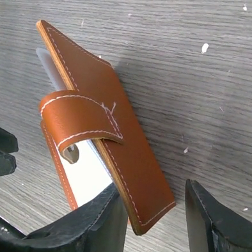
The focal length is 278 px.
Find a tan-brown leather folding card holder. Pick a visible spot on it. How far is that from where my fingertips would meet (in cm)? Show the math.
Where the fingertips would meet: at (154, 186), depth: about 14.9 cm
Tan-brown leather folding card holder: at (127, 154), depth: about 14.5 cm
Ahead = object depth - fingertip depth = 14.5 - 14.9 = -0.4 cm
Right of the fingertips: about -1.4 cm
Down from the fingertips: about -1.7 cm
Straight-line distance = sqrt(ahead^2 + right^2 + down^2) = sqrt((-0.4)^2 + (-1.4)^2 + (-1.7)^2) = 2.2 cm
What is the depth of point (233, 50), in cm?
15.5
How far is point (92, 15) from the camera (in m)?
0.202
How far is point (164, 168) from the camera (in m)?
0.182
